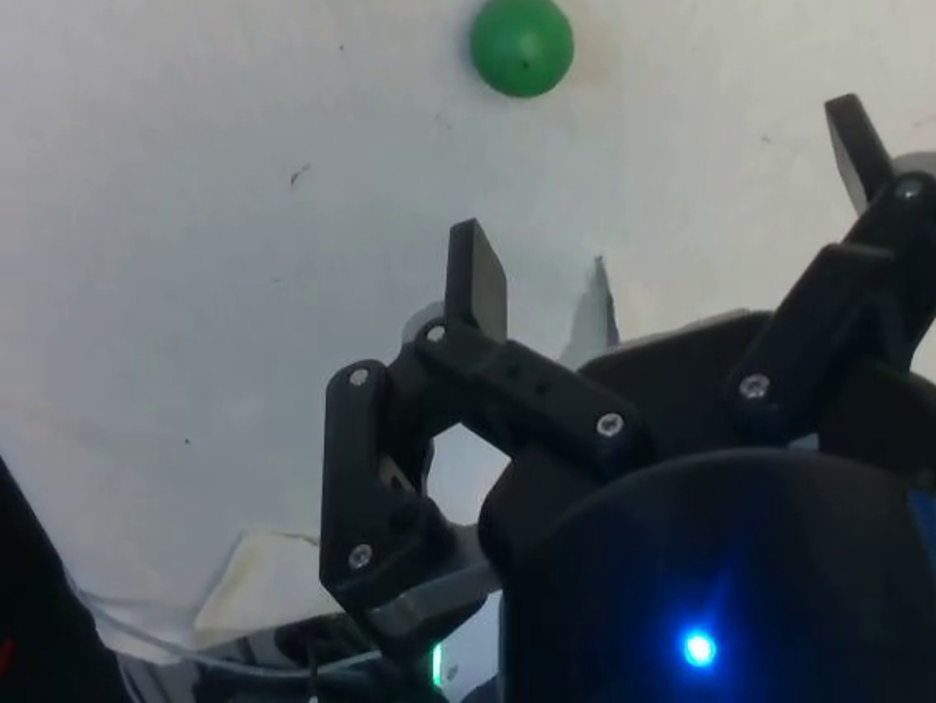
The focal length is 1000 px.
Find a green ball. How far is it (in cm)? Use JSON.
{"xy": [520, 33], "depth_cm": 40.7}
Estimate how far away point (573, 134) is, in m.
0.475
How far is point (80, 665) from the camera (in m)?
0.788
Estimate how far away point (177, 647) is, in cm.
73.9
